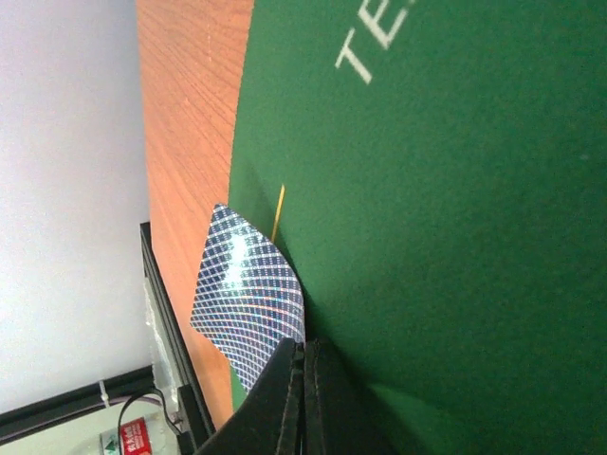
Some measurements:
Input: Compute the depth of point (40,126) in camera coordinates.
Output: roughly 33.0 cm
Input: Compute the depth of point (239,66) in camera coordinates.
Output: roughly 11.9 cm
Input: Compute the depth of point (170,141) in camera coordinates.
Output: roughly 22.6 cm
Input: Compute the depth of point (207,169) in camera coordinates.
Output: roughly 16.7 cm
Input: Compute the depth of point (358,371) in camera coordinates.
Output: roughly 8.3 cm
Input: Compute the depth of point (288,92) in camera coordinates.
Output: roughly 8.9 cm
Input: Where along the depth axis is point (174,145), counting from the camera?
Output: roughly 21.7 cm
